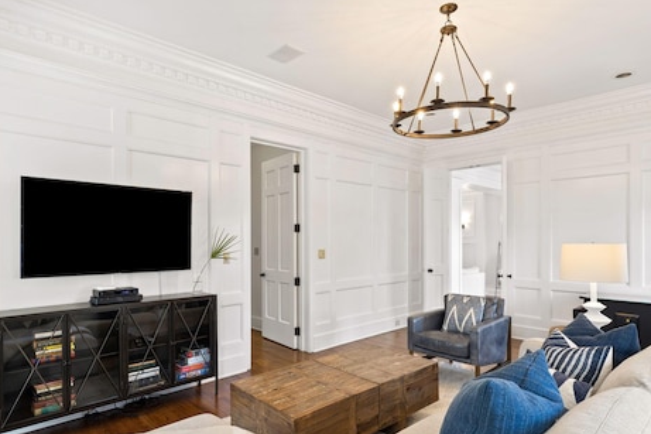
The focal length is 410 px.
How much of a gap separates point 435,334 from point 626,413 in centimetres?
276

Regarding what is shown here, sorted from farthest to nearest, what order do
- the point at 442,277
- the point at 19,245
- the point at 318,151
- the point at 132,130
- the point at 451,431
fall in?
the point at 442,277 → the point at 318,151 → the point at 132,130 → the point at 19,245 → the point at 451,431

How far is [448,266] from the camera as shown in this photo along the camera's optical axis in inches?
238

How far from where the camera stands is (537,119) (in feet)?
16.6

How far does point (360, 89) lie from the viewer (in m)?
4.36

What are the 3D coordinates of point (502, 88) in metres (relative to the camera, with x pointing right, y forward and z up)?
(1.79, 4.34, 1.29)

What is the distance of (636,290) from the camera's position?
4.40 meters

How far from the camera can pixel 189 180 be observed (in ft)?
11.8

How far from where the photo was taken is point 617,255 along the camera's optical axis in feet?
10.5

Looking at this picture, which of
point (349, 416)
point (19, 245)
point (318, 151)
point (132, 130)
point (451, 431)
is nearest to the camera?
point (451, 431)

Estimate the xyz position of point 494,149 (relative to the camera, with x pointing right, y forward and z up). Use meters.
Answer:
(2.19, 5.47, 0.86)

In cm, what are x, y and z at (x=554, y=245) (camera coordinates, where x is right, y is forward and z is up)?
(271, 494, -35)

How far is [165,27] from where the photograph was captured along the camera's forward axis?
10.1 ft

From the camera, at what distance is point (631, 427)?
1.15m

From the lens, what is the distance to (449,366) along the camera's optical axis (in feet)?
13.4

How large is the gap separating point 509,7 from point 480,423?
8.92ft

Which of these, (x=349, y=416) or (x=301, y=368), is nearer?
(x=349, y=416)

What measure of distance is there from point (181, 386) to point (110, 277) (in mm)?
1124

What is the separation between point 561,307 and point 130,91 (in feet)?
16.5

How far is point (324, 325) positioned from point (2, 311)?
314cm

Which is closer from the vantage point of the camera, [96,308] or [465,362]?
[96,308]

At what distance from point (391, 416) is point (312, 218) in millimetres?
2543

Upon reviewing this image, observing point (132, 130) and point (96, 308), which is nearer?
point (96, 308)
